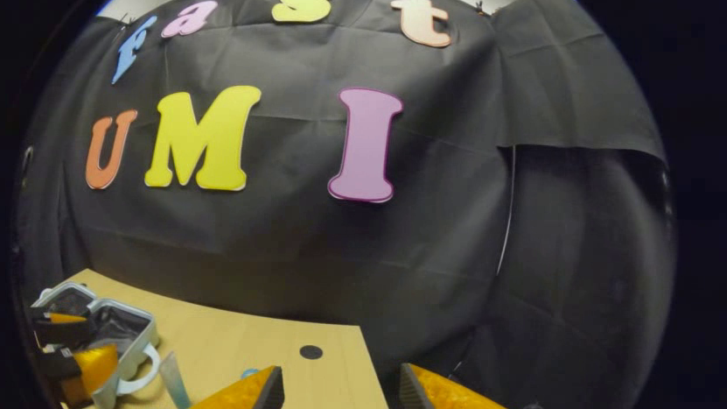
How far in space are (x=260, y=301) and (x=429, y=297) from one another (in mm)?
496

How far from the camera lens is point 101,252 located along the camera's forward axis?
611mm

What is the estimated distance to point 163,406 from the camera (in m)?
0.275

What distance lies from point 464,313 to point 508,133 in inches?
26.92

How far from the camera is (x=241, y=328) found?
24.57 inches

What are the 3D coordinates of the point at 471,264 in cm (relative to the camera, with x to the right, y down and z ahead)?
(33.6, 19.1, 82.8)

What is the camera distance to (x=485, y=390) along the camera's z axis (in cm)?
69.7

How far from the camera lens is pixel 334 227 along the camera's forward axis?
0.730m

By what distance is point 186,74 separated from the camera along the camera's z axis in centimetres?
65.3

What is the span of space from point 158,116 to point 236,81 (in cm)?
25.1

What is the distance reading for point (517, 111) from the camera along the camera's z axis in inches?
31.92

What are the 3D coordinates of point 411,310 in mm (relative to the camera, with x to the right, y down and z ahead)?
(150, 347, 793)

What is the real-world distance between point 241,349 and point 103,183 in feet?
2.362

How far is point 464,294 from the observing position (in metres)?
0.835

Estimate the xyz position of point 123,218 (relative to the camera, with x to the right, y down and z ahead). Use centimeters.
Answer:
(-68.8, -0.3, 62.5)

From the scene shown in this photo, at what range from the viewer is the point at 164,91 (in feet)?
2.085

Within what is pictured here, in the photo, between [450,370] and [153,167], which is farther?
[450,370]

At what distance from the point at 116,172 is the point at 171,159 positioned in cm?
20.6

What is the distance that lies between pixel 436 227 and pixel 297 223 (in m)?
0.378

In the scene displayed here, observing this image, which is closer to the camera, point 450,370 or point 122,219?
point 122,219
